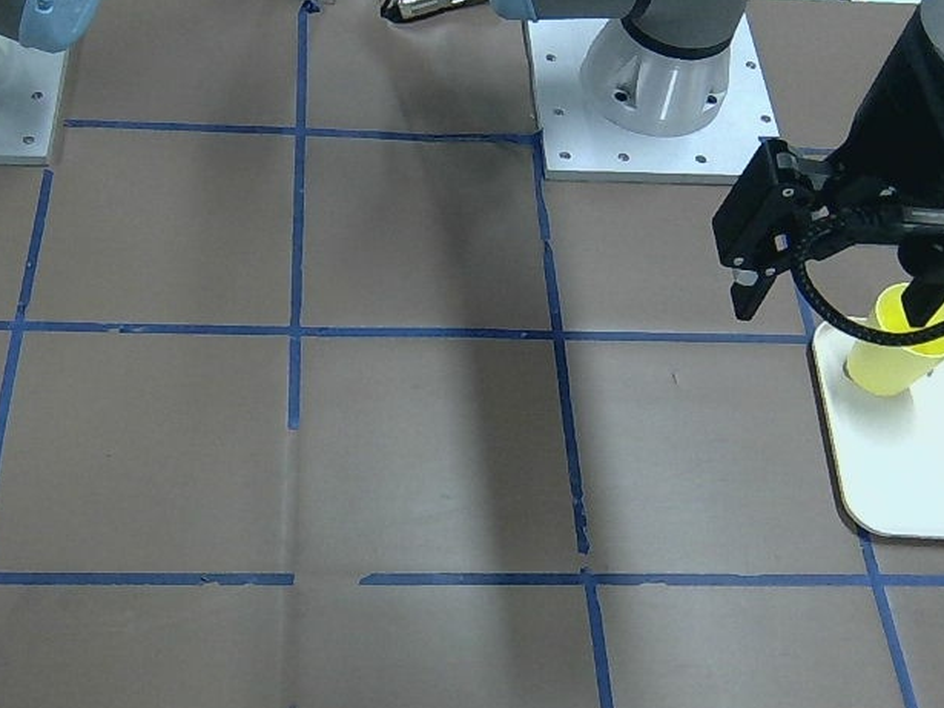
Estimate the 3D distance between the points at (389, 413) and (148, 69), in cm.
48.1
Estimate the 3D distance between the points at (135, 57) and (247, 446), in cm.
49.4
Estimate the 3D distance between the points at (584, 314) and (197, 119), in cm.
44.2
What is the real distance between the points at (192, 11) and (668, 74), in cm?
51.3
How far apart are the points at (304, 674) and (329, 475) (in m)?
0.171
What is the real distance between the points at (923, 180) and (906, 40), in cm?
5.5
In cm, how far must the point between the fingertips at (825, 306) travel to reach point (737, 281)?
6.0
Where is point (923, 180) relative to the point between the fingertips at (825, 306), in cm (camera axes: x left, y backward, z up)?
1.2, 12.4, 3.8
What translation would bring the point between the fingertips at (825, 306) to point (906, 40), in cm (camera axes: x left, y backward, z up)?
2.4, 13.4, 9.1
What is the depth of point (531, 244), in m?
1.036
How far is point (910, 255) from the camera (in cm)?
39.8
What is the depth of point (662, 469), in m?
0.916
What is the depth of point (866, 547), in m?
0.890
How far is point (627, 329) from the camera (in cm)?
99.0
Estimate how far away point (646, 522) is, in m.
0.896
